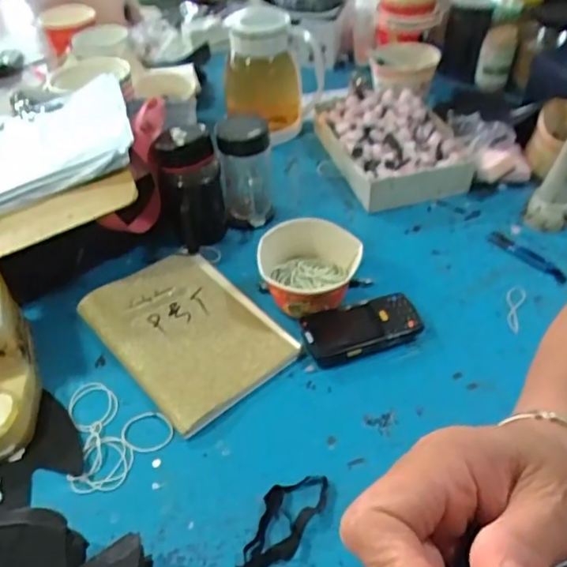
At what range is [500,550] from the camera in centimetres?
16.2

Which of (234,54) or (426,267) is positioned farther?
(234,54)

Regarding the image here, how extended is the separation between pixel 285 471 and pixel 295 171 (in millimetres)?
574

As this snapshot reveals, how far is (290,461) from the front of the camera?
0.62m

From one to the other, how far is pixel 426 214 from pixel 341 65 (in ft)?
1.90

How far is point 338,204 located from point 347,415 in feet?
1.32

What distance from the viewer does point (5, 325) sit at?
0.65 m

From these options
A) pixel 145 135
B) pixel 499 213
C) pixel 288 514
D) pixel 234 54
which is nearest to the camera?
pixel 288 514

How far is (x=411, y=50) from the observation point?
1201 mm

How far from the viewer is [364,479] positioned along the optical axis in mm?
611

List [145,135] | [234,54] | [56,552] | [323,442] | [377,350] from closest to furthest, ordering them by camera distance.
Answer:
1. [56,552]
2. [323,442]
3. [377,350]
4. [145,135]
5. [234,54]

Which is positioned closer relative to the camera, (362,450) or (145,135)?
(362,450)

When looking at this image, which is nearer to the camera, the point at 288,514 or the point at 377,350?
the point at 288,514

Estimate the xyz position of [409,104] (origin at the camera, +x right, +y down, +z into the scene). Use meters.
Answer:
(0.235, -0.333, 1.090)

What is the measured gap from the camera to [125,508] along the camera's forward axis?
596mm

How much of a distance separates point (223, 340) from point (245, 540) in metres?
0.24

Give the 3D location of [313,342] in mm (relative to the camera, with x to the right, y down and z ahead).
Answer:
(37, 71, 709)

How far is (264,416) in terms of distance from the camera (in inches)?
26.32

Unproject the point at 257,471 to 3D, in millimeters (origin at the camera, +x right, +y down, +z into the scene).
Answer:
(-28, 198, 618)

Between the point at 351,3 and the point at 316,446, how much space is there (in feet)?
3.75

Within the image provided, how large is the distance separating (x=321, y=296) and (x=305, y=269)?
7.8 centimetres

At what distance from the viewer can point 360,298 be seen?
2.517ft

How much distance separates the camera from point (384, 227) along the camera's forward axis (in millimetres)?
908
